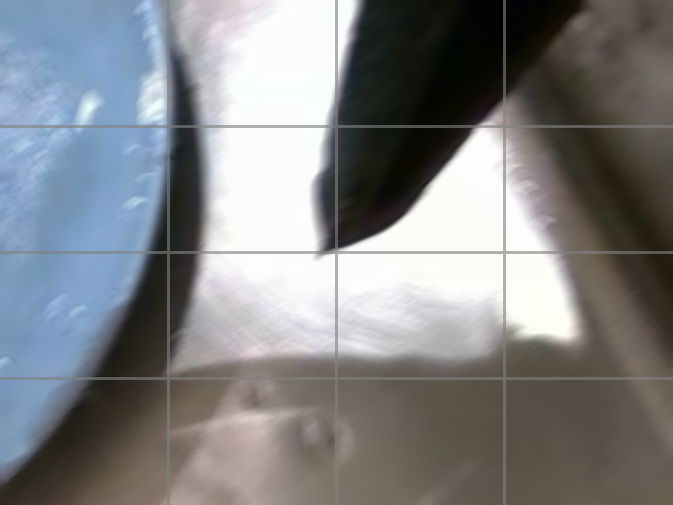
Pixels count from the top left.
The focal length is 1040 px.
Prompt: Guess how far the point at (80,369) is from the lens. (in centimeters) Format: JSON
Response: {"result_cm": 21.4}

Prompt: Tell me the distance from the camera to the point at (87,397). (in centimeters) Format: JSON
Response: {"result_cm": 23.0}

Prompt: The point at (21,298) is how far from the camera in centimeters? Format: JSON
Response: {"result_cm": 21.9}

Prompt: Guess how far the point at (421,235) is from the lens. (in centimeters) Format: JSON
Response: {"result_cm": 22.6}

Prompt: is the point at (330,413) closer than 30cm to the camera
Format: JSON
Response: {"result": true}

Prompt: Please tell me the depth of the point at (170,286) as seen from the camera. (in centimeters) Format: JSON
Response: {"result_cm": 23.4}

